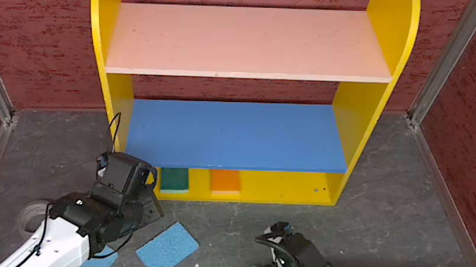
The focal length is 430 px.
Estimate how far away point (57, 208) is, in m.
0.57
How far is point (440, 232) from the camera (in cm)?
100.7
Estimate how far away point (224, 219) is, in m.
1.02
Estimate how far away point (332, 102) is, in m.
1.06
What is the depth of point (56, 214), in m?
0.56
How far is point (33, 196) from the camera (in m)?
1.05
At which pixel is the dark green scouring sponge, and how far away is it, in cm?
(174, 180), 105.6 cm
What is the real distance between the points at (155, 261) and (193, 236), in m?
0.11
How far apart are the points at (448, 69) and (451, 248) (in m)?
0.47
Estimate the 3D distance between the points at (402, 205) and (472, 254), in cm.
19.6
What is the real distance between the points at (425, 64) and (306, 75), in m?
0.61
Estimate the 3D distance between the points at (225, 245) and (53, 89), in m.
0.66
